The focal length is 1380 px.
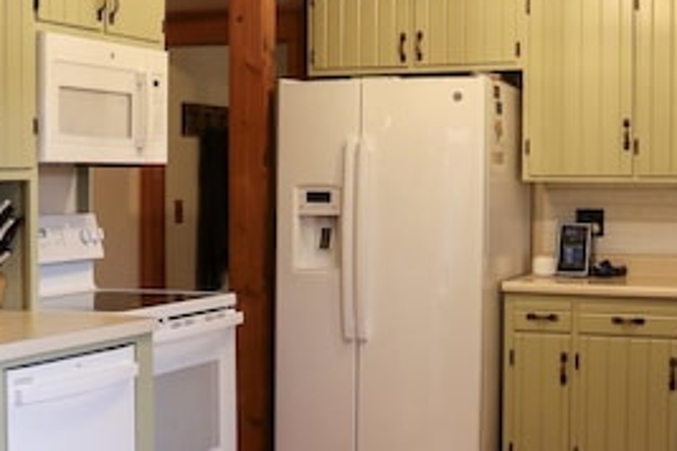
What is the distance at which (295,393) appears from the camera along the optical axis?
5.60m

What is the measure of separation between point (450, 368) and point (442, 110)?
3.28 feet

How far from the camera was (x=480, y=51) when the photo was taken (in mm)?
5765

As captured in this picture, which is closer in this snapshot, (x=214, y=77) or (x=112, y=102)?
(x=112, y=102)

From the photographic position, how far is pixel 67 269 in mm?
4514

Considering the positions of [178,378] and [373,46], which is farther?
[373,46]

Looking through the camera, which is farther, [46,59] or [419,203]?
[419,203]

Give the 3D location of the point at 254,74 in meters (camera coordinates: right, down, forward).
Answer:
(-0.34, -0.61, 5.58)

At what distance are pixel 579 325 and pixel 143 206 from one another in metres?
2.44

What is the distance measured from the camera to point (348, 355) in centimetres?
549

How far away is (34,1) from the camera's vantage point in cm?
405

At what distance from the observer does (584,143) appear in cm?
565

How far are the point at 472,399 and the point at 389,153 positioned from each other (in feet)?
3.32

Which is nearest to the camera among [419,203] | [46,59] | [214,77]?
[46,59]

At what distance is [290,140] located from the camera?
5.60 m

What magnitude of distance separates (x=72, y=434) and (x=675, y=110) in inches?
118

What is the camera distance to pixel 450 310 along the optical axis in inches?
211

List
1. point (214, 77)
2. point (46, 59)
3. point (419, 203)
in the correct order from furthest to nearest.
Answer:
1. point (214, 77)
2. point (419, 203)
3. point (46, 59)

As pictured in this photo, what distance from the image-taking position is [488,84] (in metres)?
5.37

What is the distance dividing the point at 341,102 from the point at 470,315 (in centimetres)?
99

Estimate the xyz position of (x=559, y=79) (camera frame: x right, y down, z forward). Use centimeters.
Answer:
(90, -59, 567)

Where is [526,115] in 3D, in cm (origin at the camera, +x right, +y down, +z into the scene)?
(77, -45, 572)

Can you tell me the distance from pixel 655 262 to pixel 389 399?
4.44ft
